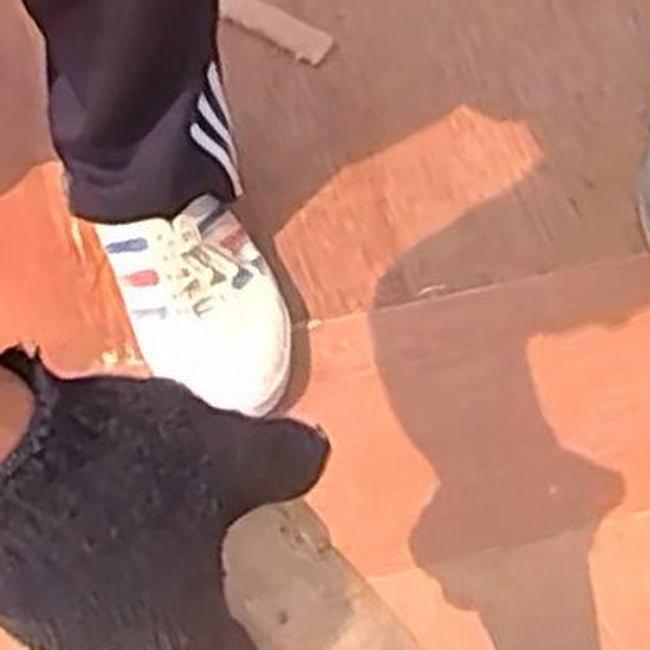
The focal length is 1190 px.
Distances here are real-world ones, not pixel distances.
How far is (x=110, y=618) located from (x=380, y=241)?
0.498 m

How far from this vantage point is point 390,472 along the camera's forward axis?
28.57 inches

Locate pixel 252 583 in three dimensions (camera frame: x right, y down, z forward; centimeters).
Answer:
(-2.6, 9.3, 42.2)

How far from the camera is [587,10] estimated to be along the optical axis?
91.9 centimetres

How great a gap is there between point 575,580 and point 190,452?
41.5 cm

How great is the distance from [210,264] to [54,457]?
1.418ft

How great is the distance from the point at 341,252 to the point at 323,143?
0.102 m

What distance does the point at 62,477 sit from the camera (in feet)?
1.048

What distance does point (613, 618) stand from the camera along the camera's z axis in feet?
2.270

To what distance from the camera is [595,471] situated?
73.5cm

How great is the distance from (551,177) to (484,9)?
0.165 meters

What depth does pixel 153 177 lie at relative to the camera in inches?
28.21

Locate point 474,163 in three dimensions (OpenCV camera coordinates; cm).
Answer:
(10.6, -11.4, 85.3)

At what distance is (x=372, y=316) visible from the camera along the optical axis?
78.2cm

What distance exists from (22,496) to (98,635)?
0.209 feet

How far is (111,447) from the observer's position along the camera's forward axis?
330 mm

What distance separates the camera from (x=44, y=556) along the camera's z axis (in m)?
0.331

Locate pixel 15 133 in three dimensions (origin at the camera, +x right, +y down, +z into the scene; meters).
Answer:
(-0.224, -0.138, 0.875)
